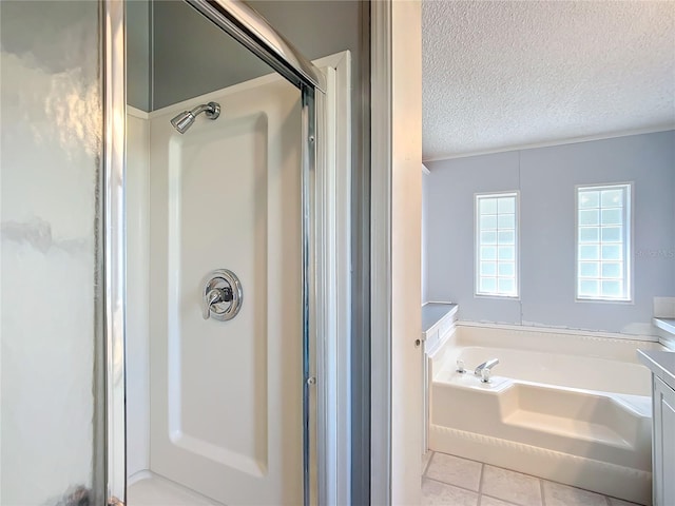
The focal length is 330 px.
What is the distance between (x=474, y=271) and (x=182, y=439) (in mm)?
2919

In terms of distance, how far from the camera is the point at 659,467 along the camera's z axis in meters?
1.42

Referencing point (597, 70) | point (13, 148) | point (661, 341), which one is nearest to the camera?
point (13, 148)

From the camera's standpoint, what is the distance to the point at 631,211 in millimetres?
2758

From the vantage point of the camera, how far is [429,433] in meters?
2.21

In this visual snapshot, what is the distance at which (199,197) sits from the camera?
117 centimetres

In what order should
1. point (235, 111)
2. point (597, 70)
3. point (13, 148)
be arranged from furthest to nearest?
point (597, 70)
point (235, 111)
point (13, 148)

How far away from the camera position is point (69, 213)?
2.06 feet

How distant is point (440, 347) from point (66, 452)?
7.70 ft

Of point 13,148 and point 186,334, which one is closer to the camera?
point 13,148

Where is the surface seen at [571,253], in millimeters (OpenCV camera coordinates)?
(2081, 5, 2951)

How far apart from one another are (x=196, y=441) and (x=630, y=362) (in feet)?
10.4

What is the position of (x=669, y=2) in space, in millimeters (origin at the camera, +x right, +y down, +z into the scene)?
(1336, -1009, 1334)

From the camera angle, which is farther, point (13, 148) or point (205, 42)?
point (205, 42)

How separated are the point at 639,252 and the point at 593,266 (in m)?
0.33

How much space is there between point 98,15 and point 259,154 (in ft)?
1.68

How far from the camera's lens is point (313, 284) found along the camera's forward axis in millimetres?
915

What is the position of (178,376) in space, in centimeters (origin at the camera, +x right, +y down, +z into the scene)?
(-58, 45, 122)

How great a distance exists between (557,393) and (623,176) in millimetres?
1953

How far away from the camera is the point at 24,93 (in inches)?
26.7

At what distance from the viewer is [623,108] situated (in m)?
2.32

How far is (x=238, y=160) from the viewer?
3.55ft
